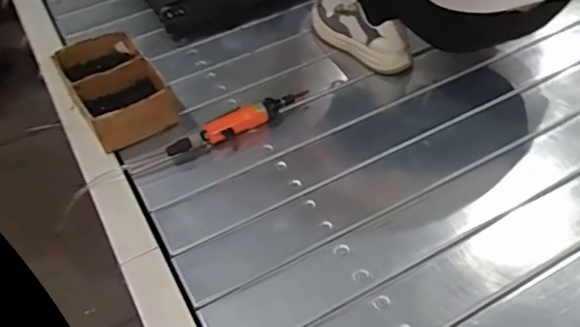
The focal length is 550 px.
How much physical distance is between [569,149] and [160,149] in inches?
28.21

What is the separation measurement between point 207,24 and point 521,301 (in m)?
0.877

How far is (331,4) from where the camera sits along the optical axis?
1208 millimetres

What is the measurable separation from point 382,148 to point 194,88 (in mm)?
430

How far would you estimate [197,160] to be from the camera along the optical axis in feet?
3.216

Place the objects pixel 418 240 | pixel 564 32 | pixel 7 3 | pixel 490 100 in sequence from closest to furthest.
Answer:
pixel 418 240 < pixel 490 100 < pixel 564 32 < pixel 7 3

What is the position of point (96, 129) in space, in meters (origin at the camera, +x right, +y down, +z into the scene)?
(-0.343, -0.060, 0.978)

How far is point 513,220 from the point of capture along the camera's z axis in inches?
33.94

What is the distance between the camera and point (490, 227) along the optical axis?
853mm

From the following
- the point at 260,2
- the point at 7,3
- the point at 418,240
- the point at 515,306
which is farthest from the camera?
the point at 7,3

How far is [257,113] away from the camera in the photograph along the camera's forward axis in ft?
3.343

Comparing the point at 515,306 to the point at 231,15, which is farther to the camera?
the point at 231,15

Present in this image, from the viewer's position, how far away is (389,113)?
1051mm

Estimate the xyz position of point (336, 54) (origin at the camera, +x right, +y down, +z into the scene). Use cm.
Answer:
(9.8, -22.9, 116.3)

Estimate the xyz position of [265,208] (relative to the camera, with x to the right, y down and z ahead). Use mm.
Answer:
(-39, 74, 899)

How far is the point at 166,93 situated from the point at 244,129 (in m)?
0.162

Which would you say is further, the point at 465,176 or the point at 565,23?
the point at 565,23

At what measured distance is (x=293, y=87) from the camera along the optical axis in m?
1.084

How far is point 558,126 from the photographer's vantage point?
1.002 meters

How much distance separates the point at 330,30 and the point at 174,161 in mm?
460

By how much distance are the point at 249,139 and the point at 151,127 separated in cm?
18.8

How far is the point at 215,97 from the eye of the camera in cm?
110.4
